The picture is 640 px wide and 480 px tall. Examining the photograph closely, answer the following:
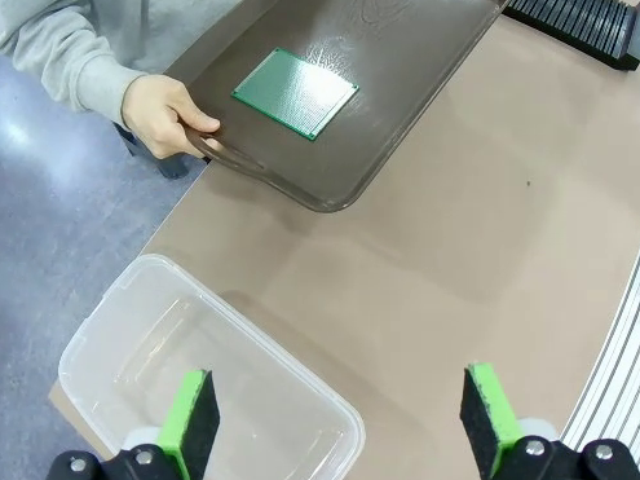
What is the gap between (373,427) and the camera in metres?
0.51

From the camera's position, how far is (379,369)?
533 millimetres

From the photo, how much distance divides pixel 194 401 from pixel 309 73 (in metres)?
0.45

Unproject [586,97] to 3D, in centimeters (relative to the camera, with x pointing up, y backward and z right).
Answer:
(22.4, -62.8, 41.7)

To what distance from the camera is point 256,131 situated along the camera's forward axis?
1.595 ft

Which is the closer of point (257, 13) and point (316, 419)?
point (316, 419)

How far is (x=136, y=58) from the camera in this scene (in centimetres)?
61.8

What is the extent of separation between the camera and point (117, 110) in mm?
466

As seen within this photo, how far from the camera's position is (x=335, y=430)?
20.08 inches

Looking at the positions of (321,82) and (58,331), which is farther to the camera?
(58,331)

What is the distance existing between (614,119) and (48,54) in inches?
31.67

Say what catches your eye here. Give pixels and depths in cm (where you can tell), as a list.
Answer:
- square green circuit board (296, 93): 49.3 cm
- large clear plastic tub (263, 351)
- dark brown handled tray (416, 47): 48.9 cm

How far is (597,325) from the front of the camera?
1.681ft

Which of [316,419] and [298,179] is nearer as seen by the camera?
[298,179]

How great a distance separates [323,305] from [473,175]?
0.27 m

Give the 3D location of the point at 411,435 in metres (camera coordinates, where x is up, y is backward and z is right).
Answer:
(-0.226, -0.501, 0.104)

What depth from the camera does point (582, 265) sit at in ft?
1.78

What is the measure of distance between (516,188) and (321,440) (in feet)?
1.35
